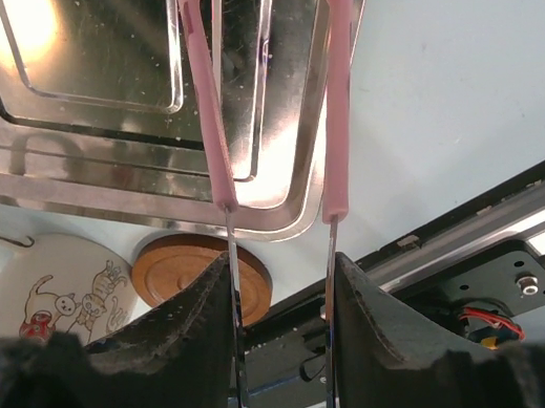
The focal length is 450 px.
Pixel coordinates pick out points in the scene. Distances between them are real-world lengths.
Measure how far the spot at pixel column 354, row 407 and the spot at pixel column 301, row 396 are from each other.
Approx. 41.5 cm.
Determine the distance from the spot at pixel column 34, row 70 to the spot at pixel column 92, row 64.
Approx. 3.5 cm.
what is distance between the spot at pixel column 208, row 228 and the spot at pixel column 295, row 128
Approx. 9.4 cm.
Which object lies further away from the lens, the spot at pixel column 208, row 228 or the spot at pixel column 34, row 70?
The spot at pixel column 208, row 228.
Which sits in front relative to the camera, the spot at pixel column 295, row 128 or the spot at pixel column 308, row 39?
The spot at pixel column 308, row 39.
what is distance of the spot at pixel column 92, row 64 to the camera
Approx. 23.8 cm.
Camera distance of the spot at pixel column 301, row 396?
Approx. 47.5 cm.
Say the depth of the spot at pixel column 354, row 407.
Approx. 9.3 cm.
